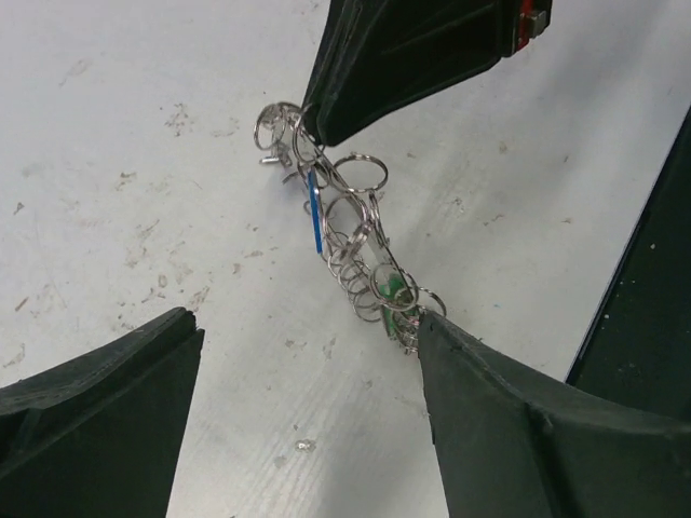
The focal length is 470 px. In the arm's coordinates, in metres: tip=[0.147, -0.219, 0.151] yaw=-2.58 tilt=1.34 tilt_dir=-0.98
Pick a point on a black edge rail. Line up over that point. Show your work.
Black edge rail: pixel (688, 216)
Where the gripper would land: (348, 399)
Error right in the image ≈ 0.219 m
Error up in the image ≈ 0.107 m
Image right, in the arm's axes = (cos(yaw), sin(yaw)) = (cos(-2.58), sin(-2.58)) = (-0.846, -0.533)
Image up, in the arm's axes = (-sin(yaw), cos(yaw)) = (0.533, -0.846)
Move = error right · image right + error up · image up = 0.219 · (-0.846, -0.533) + 0.107 · (0.533, -0.846) = (-0.128, -0.207) m
New position = tip + move = (0.147, -0.219) + (-0.128, -0.207) = (0.019, -0.426) m
Length of the move = √((-0.128)² + (-0.207)²) = 0.243 m
Lined up before moving (within 0.02 m)? 0.243 ≥ 0.02, so no
